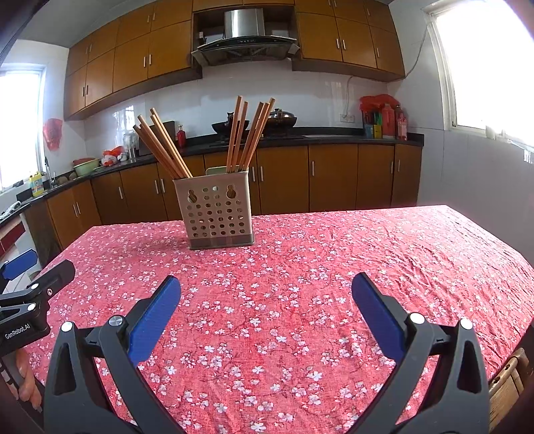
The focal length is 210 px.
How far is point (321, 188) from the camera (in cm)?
156.2
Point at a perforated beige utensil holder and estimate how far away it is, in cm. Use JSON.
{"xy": [214, 202], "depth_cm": 35.4}
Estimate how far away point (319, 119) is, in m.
1.869
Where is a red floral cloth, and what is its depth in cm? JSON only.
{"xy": [267, 344], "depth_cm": 19.5}
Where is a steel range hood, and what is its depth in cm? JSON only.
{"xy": [245, 42], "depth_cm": 118.4}
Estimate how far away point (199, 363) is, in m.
0.170
